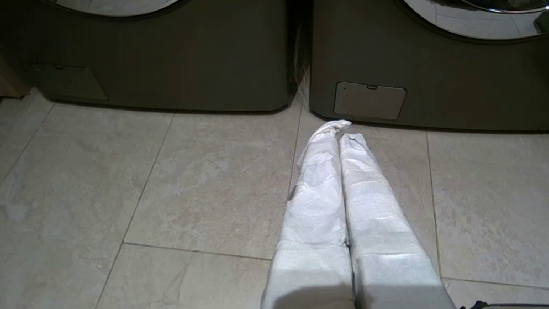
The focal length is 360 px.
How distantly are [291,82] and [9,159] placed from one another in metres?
0.746

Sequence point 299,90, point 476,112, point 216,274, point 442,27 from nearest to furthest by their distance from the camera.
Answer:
point 442,27 → point 216,274 → point 476,112 → point 299,90

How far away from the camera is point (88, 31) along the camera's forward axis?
818mm

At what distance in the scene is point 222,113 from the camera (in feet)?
3.344

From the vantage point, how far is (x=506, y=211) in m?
0.800

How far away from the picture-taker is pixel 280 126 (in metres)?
0.981

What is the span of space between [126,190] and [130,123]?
21.3cm

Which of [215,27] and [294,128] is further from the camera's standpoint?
[294,128]

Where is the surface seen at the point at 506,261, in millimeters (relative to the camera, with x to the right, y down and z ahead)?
(500, 231, 734)

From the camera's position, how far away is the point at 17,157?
0.976m

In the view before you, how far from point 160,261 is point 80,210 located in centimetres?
24.3

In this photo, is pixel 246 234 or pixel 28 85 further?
pixel 28 85

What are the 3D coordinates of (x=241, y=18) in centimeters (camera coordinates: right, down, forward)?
(-6.6, -27.8, 75.3)

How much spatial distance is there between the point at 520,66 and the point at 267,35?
544 mm

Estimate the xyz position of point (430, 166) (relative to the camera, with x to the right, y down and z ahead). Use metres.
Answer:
(0.391, 0.030, 0.882)

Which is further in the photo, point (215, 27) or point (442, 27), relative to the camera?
point (215, 27)

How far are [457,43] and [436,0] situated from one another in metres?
0.119

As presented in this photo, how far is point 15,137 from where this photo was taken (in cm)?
101.2

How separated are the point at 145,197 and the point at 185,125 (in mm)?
224

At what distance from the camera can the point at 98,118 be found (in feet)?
3.399

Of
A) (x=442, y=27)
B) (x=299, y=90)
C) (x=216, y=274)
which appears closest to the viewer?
(x=442, y=27)

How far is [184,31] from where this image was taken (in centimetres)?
79.0

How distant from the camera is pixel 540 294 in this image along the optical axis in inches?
27.21
